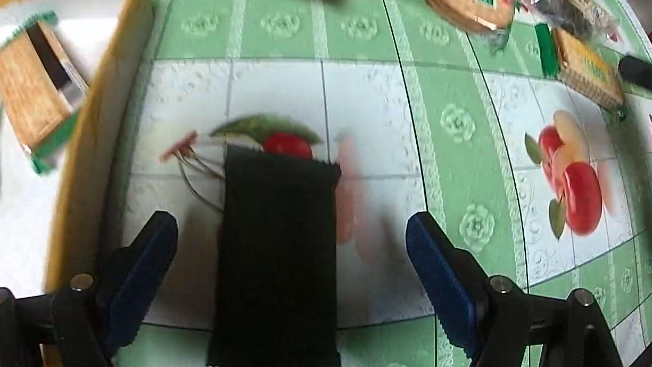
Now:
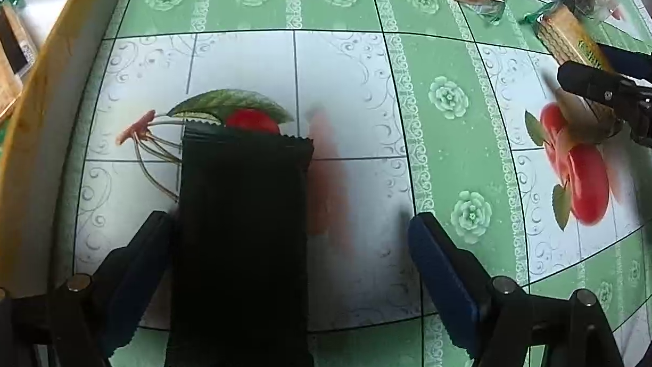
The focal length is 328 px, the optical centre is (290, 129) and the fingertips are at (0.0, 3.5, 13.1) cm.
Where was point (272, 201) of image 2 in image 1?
[308, 214]
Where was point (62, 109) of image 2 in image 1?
[108, 127]
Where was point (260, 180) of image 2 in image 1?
[297, 196]
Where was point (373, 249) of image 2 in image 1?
[393, 256]
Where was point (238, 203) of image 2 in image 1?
[279, 216]
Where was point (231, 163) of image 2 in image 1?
[272, 181]
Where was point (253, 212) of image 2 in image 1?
[292, 224]
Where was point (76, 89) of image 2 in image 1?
[118, 107]
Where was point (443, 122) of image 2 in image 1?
[453, 144]
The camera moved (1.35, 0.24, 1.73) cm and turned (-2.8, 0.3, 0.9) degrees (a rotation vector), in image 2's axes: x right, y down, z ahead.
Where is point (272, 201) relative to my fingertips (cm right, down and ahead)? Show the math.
Same point in image 1: (308, 214)
Lens distortion: small
Without the rotation = (308, 214) rotated by (2.8, -0.3, -0.9) degrees = (307, 197)
Parallax in x = 307 - 272 = 35 px
Pixels from centre = 307 - 290 = 17 px
Depth = (focal length · move right - pixels from centre · move ahead) / parallax = (328 · 1.35 - 17 · 1.73) / 35 = (442.8 - 29.41) / 35 = 413.39 / 35 = 11.8 cm
Right of the camera = (x - centre x) · depth / focal length = (272 - 290) · 11.8 / 328 = -0.6 cm
Down from the camera = (y - centre y) · depth / focal length = (201 - 129) · 11.8 / 328 = 2.6 cm
From the fingertips = (right, down, depth) - fingertips = (-0.6, 2.6, 11.8) - (0.0, 3.5, 13.1) = (-0.6, -0.9, -1.3) cm
Between the fingers? maybe
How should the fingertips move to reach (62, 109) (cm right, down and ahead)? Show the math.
Same point in image 1: (108, 127)
Lens distortion: too large to triangulate
Depth ≈ 11.1 cm
Right of the camera ≈ -9.4 cm
Down from the camera ≈ -0.8 cm
From the fingertips = (right, down, depth) - fingertips = (-9.4, -0.8, 11.1) - (0.0, 3.5, 13.1) = (-9.4, -4.3, -2.0) cm
Between the fingers? no
